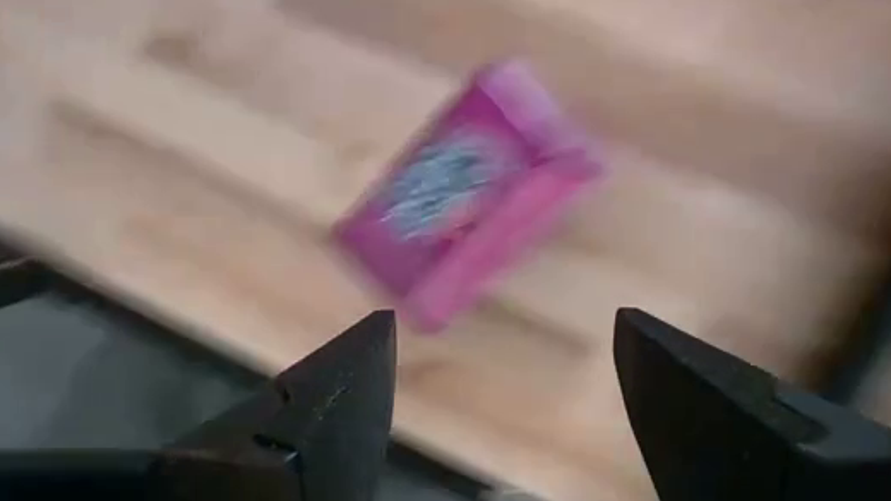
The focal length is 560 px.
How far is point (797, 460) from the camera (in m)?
0.06
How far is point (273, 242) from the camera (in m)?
0.30
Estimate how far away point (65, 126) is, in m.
0.32
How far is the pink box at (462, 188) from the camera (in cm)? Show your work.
Physical size ≈ 4.2 cm
Endpoints: (414, 142), (525, 247)
Size in pixels = √((525 − 414)² + (247 − 142)²) = 153 px
Distance from the camera = focal length × physical size / size in pixels = 560 × 4.2 / 153 = 15.4 cm
